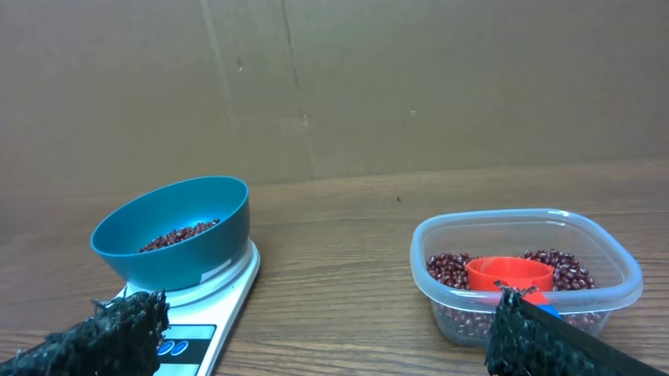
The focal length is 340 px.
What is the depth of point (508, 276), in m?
0.28
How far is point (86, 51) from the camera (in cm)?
62.9
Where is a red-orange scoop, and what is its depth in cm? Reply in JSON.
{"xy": [521, 273], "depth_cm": 28.3}
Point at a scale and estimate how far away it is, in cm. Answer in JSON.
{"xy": [205, 304], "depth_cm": 34.6}
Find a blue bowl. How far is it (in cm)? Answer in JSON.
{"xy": [201, 198], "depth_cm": 45.2}
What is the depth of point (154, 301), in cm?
8.9
